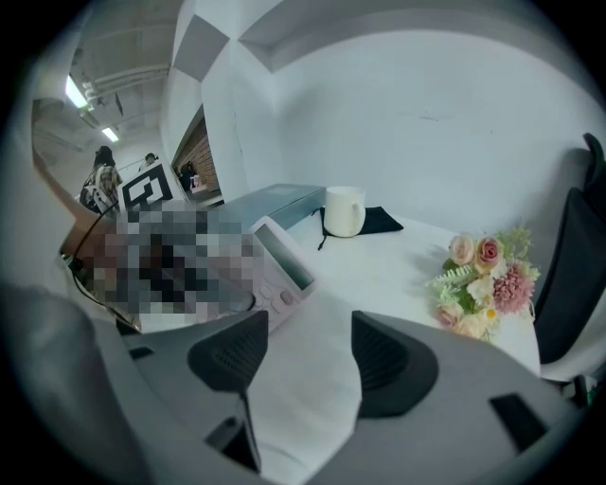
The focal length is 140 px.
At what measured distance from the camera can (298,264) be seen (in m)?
0.16

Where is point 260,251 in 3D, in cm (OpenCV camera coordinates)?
(-5.1, 1.4, 16.1)

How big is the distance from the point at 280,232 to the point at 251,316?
10.3 centimetres

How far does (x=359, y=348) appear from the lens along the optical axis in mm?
77

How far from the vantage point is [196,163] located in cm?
154.9

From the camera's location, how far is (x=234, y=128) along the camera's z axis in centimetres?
45.0

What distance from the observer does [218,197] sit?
106.2cm

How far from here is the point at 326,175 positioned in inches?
20.77

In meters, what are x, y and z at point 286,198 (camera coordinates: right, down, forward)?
(-0.052, -0.115, 0.387)

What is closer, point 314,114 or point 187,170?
point 314,114

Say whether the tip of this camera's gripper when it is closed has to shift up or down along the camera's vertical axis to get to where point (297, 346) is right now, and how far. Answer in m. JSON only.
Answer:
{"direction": "down", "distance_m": 0.069}

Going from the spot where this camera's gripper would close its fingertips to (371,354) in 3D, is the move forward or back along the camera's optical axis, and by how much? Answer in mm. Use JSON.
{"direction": "back", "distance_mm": 43}

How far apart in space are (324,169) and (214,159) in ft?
2.21

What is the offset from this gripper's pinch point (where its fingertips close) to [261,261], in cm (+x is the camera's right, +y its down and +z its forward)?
(-4.3, -2.7, 5.3)

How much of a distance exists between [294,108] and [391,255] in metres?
0.63

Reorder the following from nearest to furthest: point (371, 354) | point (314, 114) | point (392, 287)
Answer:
point (371, 354)
point (392, 287)
point (314, 114)

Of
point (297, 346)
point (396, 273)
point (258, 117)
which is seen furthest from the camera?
point (258, 117)

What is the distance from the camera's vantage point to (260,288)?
15.4 centimetres

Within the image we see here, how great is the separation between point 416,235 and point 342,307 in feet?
0.88

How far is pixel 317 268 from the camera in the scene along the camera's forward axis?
0.24 metres

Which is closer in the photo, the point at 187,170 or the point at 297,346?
the point at 297,346

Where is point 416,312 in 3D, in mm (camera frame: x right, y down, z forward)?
(150, 98, 151)

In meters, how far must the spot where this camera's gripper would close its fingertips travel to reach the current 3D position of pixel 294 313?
0.08

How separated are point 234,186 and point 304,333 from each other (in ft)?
2.42

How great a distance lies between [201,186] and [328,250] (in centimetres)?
199.9

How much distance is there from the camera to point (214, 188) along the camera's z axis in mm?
1164

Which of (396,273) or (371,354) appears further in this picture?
(396,273)
